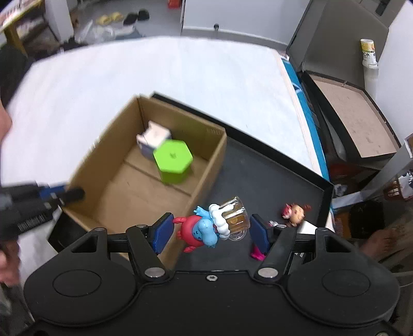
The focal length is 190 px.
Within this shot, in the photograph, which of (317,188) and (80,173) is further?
(317,188)

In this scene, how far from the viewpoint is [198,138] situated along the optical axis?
287 millimetres

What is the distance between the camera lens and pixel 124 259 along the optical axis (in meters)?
0.259

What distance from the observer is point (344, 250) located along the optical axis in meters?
0.065

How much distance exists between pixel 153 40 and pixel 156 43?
2.3 centimetres

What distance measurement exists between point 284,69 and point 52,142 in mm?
649

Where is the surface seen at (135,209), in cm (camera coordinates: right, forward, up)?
(-12.1, 28.6, -6.1)

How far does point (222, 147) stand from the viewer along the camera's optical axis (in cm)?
25.5

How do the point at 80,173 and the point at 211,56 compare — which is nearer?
the point at 80,173

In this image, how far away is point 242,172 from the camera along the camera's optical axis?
0.346 metres

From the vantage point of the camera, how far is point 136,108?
0.275 m

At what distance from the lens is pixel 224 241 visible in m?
0.297

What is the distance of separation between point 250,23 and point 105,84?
1343mm

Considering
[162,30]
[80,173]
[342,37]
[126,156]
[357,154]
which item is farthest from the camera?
[162,30]

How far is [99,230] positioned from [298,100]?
50.9 centimetres

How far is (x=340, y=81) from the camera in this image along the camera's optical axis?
0.574 m

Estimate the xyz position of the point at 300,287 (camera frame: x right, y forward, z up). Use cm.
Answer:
(2.7, 4.6, -3.5)

